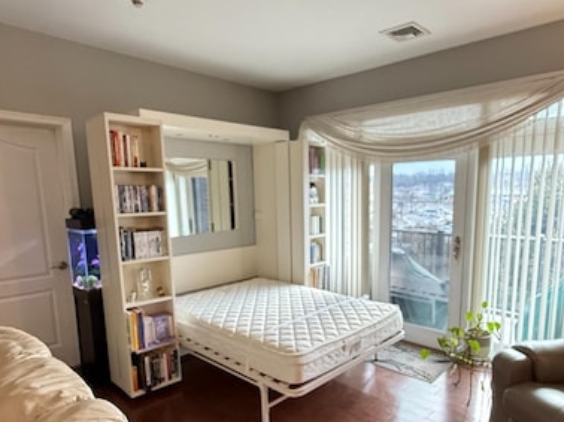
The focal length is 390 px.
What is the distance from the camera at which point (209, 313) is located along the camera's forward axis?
9.47ft

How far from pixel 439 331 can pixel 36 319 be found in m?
3.32

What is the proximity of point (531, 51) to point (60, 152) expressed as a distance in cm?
346

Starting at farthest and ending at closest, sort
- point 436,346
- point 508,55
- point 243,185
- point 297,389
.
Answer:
point 243,185 > point 436,346 > point 508,55 > point 297,389

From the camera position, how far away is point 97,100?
3.24 meters

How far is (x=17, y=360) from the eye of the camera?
146 cm

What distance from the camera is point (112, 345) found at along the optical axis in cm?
293

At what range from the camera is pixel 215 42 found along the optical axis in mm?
3120

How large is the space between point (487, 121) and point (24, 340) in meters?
3.07

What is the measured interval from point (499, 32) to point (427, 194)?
130 centimetres

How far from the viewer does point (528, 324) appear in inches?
106

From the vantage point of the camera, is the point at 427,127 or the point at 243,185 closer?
the point at 427,127

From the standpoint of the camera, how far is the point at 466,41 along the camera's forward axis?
9.70ft

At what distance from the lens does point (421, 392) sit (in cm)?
262

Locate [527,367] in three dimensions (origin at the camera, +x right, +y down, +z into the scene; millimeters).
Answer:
(1326, 846, 1872)

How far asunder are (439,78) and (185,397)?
318 cm

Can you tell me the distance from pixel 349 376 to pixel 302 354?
3.50 feet

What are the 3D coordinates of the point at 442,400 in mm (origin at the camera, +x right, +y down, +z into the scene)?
(1148, 1354, 2502)

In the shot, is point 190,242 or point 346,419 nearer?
point 346,419

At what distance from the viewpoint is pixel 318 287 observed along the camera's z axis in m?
3.97

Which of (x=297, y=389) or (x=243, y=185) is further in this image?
(x=243, y=185)

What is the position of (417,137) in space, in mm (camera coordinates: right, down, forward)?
(1139, -582, 3199)

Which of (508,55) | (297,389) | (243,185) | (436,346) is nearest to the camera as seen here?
(297,389)
